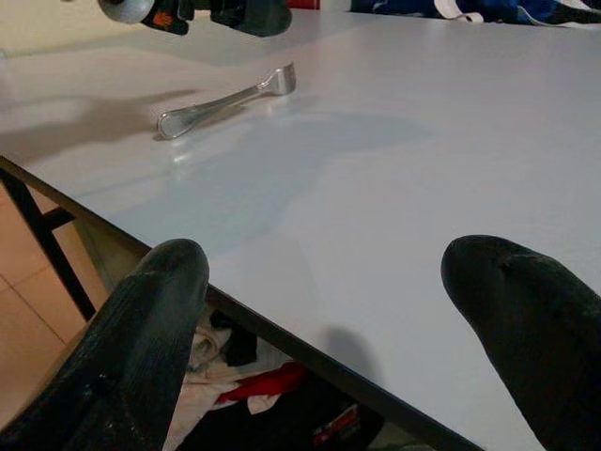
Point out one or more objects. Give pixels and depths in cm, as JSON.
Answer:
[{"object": "silver fork", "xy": [227, 101], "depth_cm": 34.5}]

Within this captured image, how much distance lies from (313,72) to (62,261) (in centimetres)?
58.2

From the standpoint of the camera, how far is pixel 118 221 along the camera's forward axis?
8.89 inches

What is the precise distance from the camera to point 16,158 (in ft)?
0.986

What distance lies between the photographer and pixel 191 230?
0.215m

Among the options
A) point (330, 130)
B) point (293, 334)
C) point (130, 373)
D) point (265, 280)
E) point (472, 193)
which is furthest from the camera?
point (330, 130)

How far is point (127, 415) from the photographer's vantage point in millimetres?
60

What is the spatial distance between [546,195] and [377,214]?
0.098m

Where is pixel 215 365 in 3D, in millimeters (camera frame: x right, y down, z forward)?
(-155, 256, 675)

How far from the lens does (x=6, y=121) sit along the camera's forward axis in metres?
0.359

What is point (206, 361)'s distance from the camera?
68.1 cm

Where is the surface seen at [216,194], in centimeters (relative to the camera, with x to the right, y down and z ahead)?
(-5.5, -1.8, 24.3)

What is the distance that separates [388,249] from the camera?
0.631 feet

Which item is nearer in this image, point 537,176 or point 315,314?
point 315,314

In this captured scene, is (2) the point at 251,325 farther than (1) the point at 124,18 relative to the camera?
No

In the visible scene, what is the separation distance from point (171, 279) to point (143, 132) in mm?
281

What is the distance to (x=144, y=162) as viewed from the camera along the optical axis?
0.283 meters

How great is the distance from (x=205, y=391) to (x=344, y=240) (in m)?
0.569
